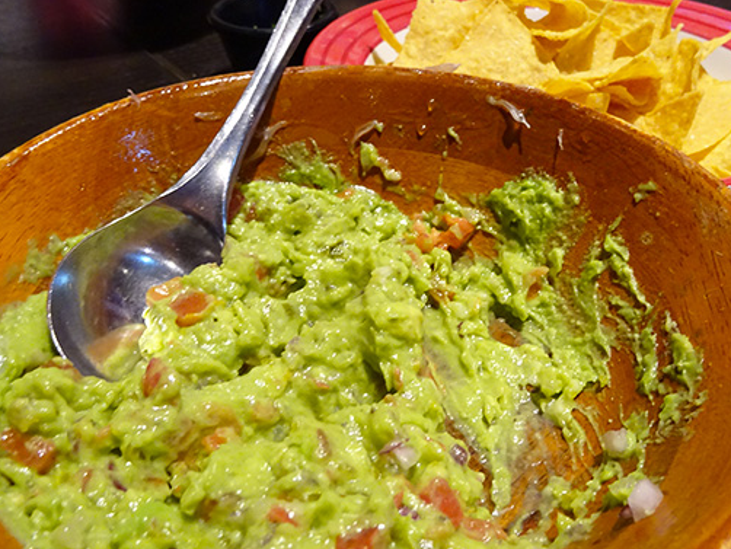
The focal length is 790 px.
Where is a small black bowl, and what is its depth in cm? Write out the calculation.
Location: (258, 25)
Opposite edges: (213, 28), (337, 15)
Apparent size = sqrt((337 - 213)^2 + (28 - 15)^2) = 125 px
Actual size: about 5.8 cm
Depth = focal length * actual size / apparent size = 790 * 5.8 / 125 = 36.7 cm
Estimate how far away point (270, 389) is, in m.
0.213
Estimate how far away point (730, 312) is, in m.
0.199
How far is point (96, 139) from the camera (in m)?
0.245
